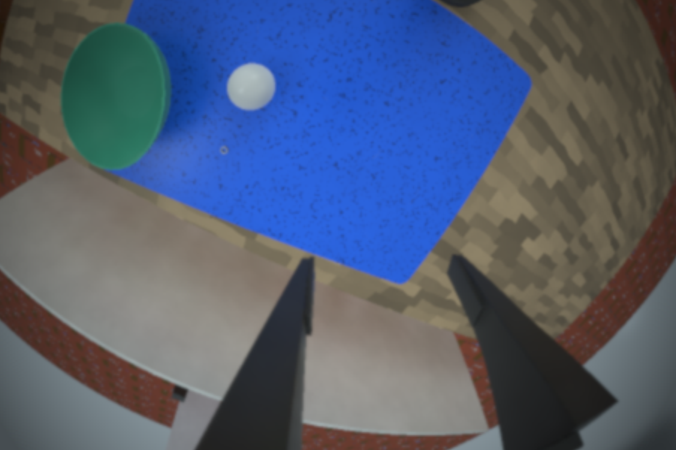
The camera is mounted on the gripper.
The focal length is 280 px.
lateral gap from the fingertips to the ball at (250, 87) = 11.1 centimetres left
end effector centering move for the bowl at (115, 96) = 34.3 centimetres left, 9.5 centimetres up
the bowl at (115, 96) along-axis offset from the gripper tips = 25.4 centimetres
